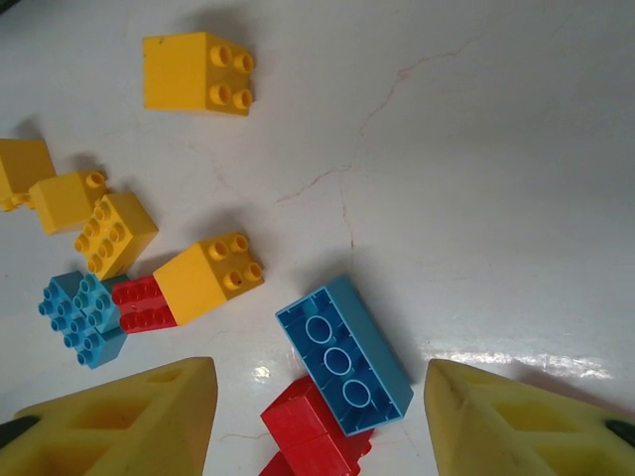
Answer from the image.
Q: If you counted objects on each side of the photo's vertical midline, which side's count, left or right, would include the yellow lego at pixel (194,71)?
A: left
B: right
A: A
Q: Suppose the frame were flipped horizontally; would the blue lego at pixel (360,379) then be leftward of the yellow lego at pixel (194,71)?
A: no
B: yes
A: B
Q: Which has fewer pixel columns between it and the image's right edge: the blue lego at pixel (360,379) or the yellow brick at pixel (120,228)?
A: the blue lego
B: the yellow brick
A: A
